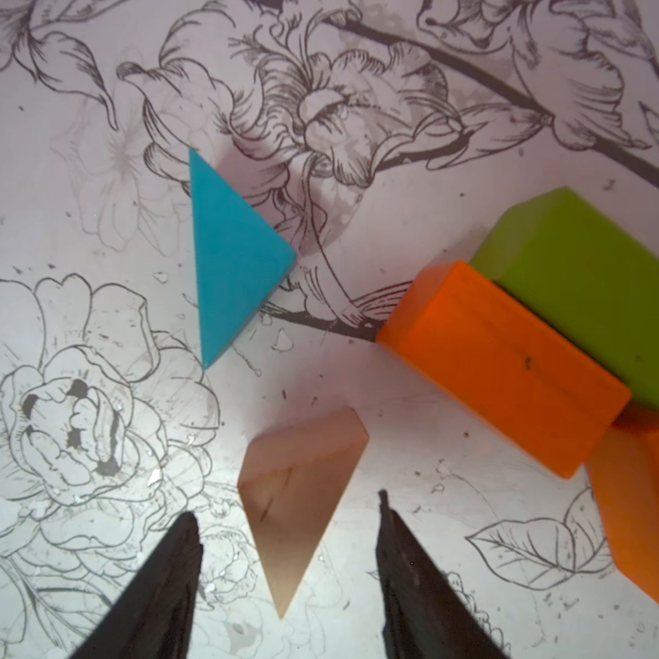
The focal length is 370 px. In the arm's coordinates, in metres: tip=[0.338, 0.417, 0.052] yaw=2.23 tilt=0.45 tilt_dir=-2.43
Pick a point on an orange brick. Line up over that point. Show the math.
Orange brick: at (504, 366)
Spot straight below the gripper: (289, 512)
Offset right in the picture ≈ 0.061 m
Offset up in the picture ≈ 0.040 m
Picture right, in the arm's axes = (cos(yaw), sin(yaw)) = (cos(2.23), sin(2.23)) = (-0.612, 0.790)
Picture up, in the arm's axes = (-sin(yaw), cos(yaw)) = (-0.790, -0.612)
Move = offset right · picture right + offset up · picture up = 0.061 · (-0.612, 0.790) + 0.040 · (-0.790, -0.612) = (-0.069, 0.024) m
Target = tip + move = (0.338, 0.417) + (-0.069, 0.024) = (0.269, 0.441) m
Distance to move = √((-0.069)² + 0.024²) = 0.073 m
Already lined up (within 0.02 m)? 0.073 ≥ 0.02, so no
